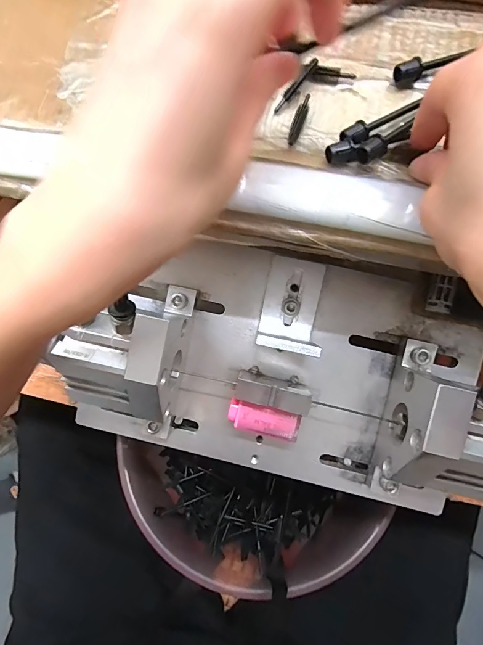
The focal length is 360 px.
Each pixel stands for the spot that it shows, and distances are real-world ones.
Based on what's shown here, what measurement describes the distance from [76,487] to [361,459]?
1.184 ft

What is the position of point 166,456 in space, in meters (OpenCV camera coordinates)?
(-0.109, 0.193, 0.522)

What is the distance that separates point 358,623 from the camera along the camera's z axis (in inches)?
15.83

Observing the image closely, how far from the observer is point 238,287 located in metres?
0.260

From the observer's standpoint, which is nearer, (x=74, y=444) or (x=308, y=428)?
(x=308, y=428)

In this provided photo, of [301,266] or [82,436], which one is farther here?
[82,436]

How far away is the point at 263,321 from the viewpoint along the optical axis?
25.6 centimetres

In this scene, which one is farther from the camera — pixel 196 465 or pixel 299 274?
pixel 196 465

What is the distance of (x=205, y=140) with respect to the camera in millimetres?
106

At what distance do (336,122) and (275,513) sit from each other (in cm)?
40.5

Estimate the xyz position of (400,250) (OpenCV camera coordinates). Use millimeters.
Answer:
(76, -35, 173)

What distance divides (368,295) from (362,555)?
32.7cm

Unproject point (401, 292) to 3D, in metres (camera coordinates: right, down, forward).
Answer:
(0.111, -0.021, 0.250)

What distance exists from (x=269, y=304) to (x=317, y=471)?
0.126 meters

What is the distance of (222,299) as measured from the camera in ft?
0.861

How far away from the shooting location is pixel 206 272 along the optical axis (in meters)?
0.260

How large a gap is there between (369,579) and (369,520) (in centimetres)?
6.4

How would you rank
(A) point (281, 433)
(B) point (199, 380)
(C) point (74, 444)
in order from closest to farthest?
1. (A) point (281, 433)
2. (B) point (199, 380)
3. (C) point (74, 444)

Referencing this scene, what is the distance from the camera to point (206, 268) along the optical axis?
25.9cm

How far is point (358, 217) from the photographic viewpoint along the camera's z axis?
0.169 meters

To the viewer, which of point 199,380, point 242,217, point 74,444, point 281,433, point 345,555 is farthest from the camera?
point 74,444

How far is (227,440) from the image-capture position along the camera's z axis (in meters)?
0.269

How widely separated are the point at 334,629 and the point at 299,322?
38.5 cm
